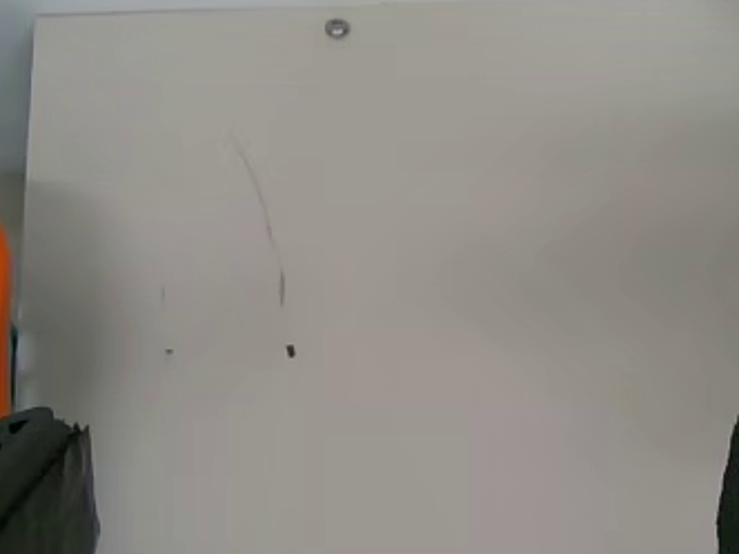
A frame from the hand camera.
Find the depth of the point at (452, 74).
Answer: 52.1 cm
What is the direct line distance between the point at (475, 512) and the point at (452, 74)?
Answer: 26.1 cm
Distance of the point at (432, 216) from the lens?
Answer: 47.2 cm
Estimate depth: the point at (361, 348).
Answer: 43.4 cm
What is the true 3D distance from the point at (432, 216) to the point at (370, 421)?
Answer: 12.1 cm
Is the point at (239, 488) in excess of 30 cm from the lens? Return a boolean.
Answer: True
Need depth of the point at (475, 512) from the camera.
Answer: 39.4 cm
